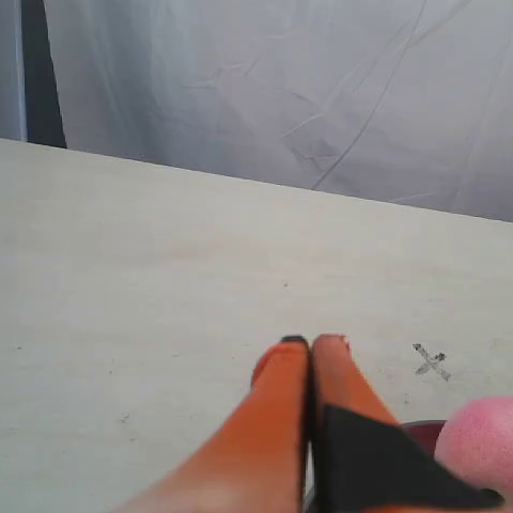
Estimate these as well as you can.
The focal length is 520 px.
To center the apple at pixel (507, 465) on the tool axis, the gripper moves 10.4 cm to the right and 14.1 cm down.
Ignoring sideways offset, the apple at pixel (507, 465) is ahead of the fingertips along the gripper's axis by 11.8 cm.
